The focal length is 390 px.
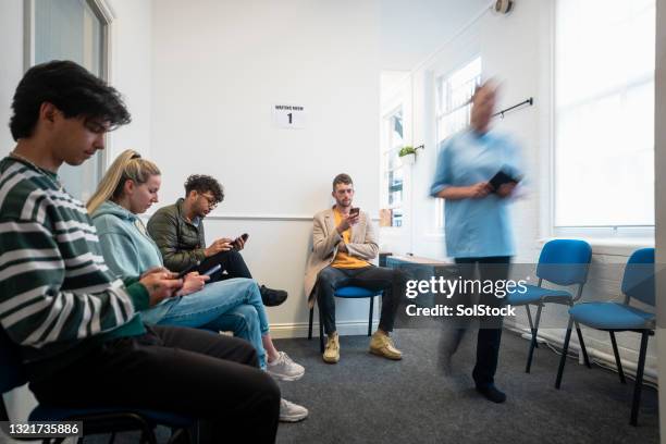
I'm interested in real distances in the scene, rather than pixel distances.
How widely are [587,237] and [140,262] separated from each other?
2909 mm

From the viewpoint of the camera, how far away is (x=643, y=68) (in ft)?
7.95

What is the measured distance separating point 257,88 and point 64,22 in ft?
5.04

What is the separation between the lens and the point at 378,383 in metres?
2.17

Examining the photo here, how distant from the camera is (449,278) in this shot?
3.01 metres

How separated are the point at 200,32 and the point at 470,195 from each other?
2.40 metres

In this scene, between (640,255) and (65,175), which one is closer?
(65,175)

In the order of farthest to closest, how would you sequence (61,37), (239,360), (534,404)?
(534,404) > (61,37) > (239,360)

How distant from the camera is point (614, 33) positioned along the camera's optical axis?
2625 millimetres

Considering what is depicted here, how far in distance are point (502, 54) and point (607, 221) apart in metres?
1.80

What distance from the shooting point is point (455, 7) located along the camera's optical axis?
14.0ft

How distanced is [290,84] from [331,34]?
538 mm

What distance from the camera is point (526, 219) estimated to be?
10.8 ft

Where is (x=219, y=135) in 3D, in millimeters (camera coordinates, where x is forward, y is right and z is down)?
(3002, -880, -669)

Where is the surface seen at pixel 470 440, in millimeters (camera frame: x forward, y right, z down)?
(1584, 562, 890)

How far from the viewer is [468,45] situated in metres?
4.16

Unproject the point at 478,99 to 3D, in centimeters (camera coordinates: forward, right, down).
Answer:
(190, 71, -60)

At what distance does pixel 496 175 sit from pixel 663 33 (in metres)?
0.86

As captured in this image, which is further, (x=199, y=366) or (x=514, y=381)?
(x=514, y=381)

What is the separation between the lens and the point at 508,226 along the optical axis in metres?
1.88

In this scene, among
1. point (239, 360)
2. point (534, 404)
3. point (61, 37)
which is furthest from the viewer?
point (534, 404)

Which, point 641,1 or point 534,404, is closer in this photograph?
point 534,404

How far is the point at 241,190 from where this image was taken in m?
3.03
